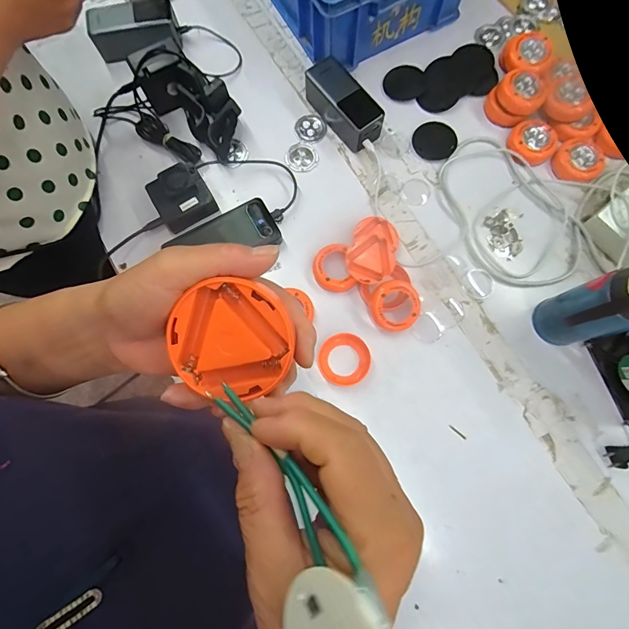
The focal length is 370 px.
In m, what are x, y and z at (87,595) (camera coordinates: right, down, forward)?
(-0.111, 0.137, 0.179)

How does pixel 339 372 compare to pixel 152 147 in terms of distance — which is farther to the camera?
pixel 152 147

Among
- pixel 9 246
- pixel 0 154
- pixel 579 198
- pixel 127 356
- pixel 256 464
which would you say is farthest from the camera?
pixel 579 198

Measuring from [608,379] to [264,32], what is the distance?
0.739 m

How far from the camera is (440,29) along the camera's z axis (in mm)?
612

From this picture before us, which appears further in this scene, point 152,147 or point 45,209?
point 152,147

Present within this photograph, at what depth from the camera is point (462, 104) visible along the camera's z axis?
0.570m

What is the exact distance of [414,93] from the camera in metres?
0.582

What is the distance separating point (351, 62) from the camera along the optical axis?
589 mm

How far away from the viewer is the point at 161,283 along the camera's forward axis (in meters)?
0.184

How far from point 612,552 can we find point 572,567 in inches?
1.99

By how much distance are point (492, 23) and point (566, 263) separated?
431 millimetres

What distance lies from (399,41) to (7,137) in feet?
1.898

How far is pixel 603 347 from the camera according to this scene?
0.468 metres

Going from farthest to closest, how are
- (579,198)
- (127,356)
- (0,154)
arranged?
(579,198), (0,154), (127,356)

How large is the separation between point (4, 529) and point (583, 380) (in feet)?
1.931

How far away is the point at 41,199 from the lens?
0.451 m

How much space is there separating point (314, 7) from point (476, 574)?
0.773 metres

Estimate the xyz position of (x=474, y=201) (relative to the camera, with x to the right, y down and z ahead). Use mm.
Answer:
(234, -166, 539)

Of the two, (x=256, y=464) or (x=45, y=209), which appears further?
(x=45, y=209)

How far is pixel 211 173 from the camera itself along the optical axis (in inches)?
22.21

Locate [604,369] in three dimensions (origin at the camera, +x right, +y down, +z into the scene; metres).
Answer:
(0.373, 0.071, 0.473)

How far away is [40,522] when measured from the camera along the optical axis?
0.180 m
